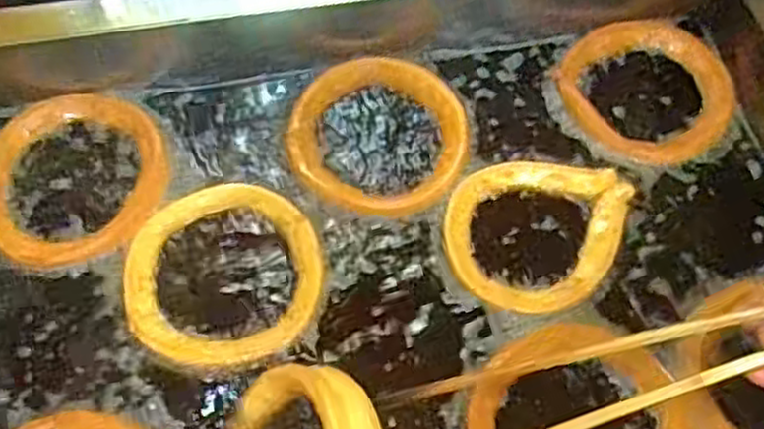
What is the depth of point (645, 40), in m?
0.741
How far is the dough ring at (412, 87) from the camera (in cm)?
71.1
